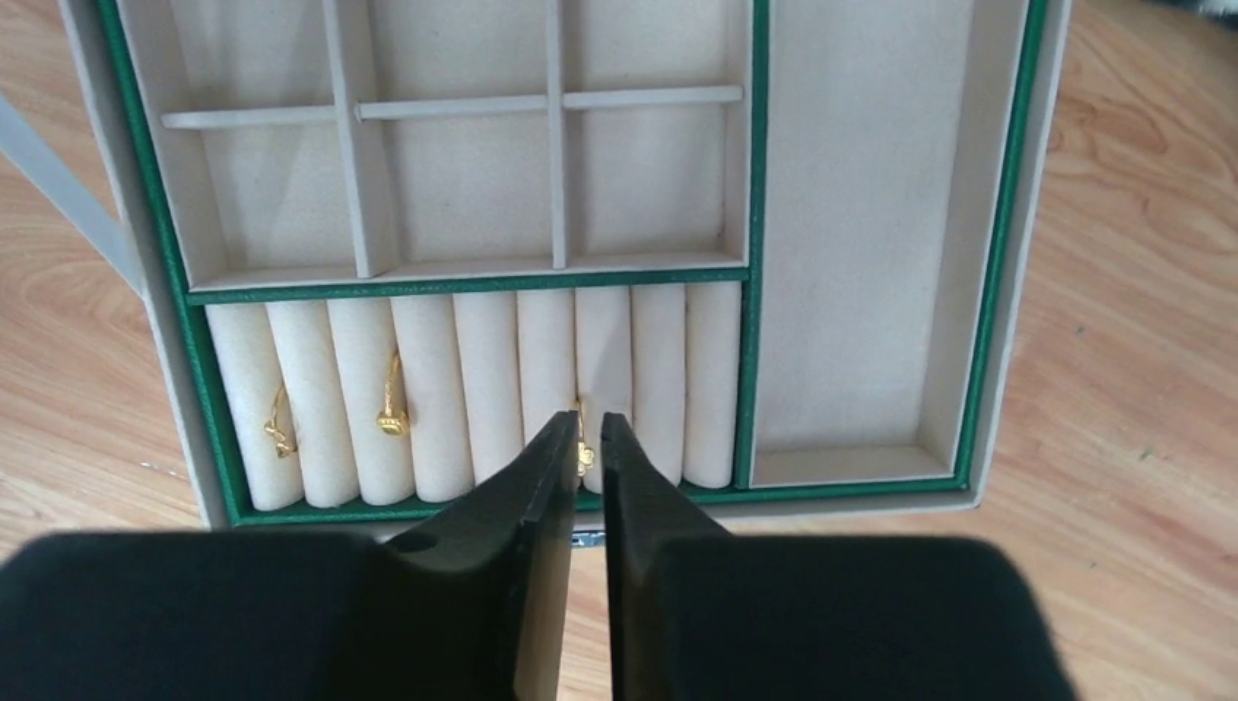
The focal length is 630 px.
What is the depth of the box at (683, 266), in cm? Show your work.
True size: about 22.3 cm
Endpoints: (132, 266), (1024, 266)
Size in the image = 1024 - 132 = 892 px
Depth = focal length * true size / size in the image = 630 * 22.3 / 892 = 15.8 cm
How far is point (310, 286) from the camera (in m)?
0.159
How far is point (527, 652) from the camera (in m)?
0.069
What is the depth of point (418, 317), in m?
0.166
